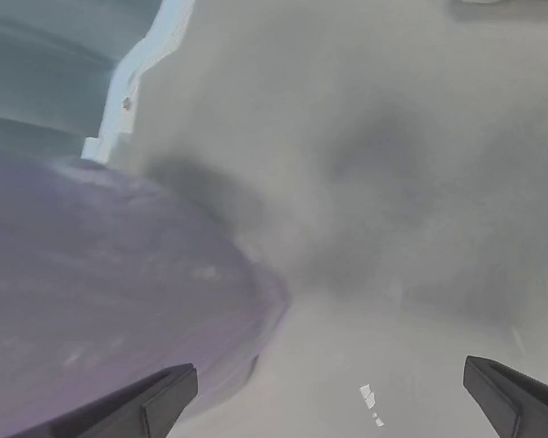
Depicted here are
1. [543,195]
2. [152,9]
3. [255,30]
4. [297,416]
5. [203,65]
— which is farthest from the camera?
[152,9]

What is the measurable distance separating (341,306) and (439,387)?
0.07 meters

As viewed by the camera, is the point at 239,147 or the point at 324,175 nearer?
the point at 324,175

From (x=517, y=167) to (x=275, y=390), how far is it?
0.21 metres

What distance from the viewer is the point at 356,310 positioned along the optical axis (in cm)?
15.4

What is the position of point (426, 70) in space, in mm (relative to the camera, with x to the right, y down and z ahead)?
(85, -88, 144)

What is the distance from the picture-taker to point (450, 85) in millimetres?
134

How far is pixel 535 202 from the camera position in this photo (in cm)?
9.6

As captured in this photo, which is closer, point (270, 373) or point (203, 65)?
point (270, 373)

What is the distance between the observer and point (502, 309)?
0.326 feet

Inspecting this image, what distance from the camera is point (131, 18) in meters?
0.39

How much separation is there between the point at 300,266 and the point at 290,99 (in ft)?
0.41

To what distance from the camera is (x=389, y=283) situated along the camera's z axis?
142mm

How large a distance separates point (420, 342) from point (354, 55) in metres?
0.18

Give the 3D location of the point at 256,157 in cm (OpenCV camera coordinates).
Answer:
(-1.4, -4.8, 23.1)

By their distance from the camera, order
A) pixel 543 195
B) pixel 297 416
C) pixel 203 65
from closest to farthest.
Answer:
pixel 543 195
pixel 297 416
pixel 203 65

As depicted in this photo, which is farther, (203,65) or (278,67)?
(203,65)

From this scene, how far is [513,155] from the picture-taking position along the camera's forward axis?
4.20 inches

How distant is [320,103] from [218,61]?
163 mm

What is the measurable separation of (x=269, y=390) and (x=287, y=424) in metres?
0.03

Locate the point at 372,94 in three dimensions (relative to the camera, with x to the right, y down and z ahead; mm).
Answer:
(59, -79, 167)

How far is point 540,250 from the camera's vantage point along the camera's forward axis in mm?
91

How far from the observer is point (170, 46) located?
1.241 ft
